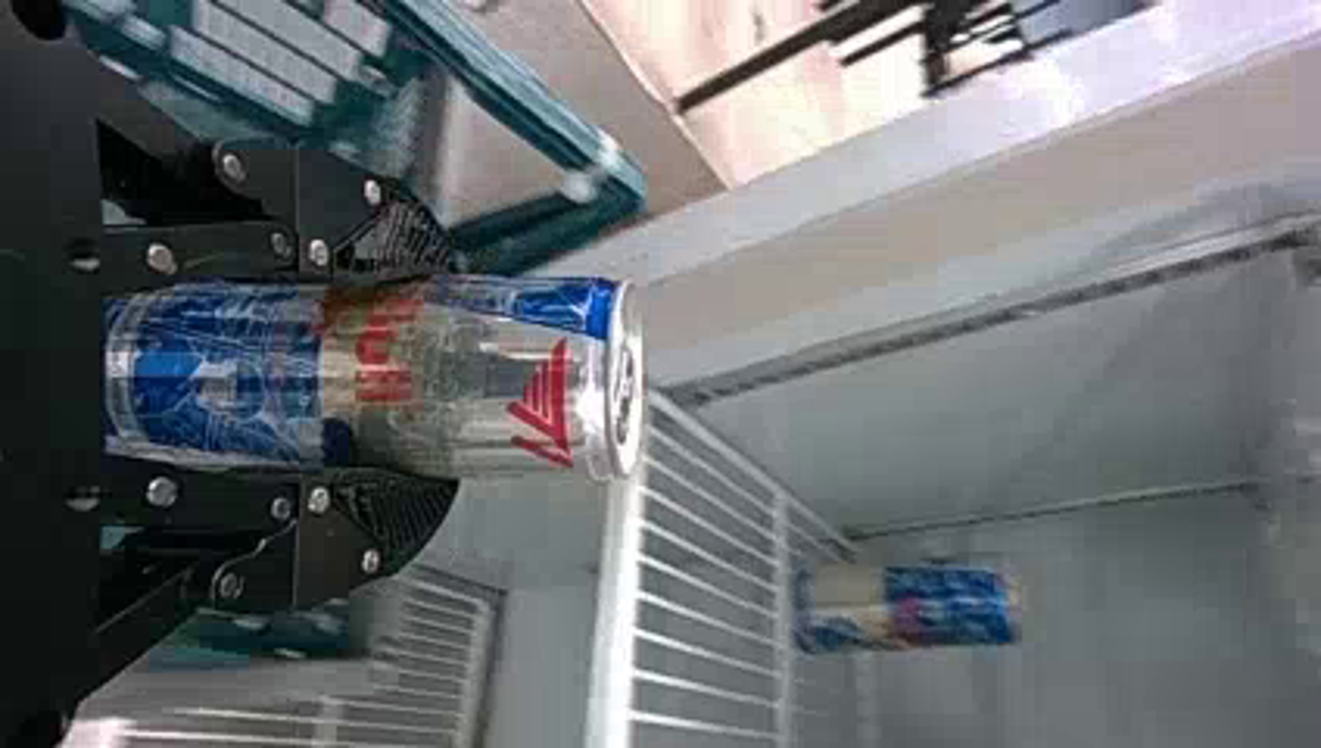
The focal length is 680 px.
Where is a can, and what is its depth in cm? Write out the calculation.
Pixel: (895, 606)
Edges: (796, 609), (1020, 609)
Size in the image = 1020 - 796 = 224 px
True size ≈ 12.9 cm
Distance from the camera = focal length * true size / size in the image = 680 * 12.9 / 224 = 39.2 cm
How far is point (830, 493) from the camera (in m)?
0.500
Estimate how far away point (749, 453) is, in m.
0.439
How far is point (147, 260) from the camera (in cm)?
9.5
